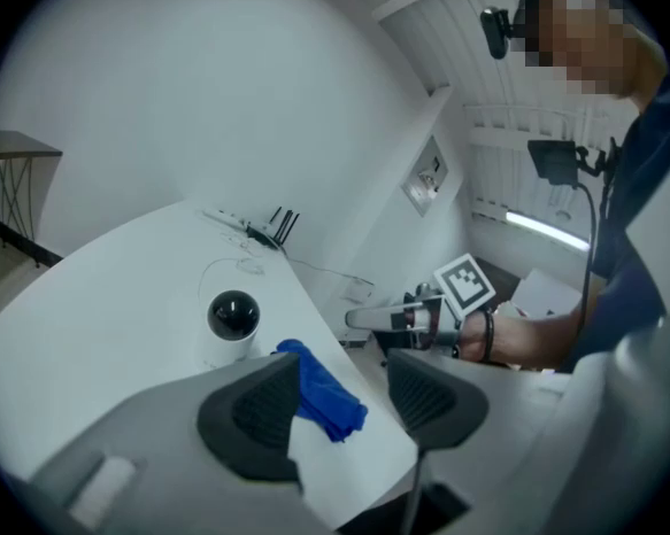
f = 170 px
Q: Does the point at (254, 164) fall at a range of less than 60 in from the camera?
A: yes
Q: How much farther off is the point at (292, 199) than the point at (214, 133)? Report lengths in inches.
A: ~15.5 in
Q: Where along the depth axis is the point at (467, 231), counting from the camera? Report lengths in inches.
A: ~106.2 in
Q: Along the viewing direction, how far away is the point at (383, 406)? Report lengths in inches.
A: ~10.5 in
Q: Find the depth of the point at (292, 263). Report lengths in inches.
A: ~49.2 in
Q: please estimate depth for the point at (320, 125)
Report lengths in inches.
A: ~35.5 in
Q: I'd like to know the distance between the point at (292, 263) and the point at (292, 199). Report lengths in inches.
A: ~18.0 in
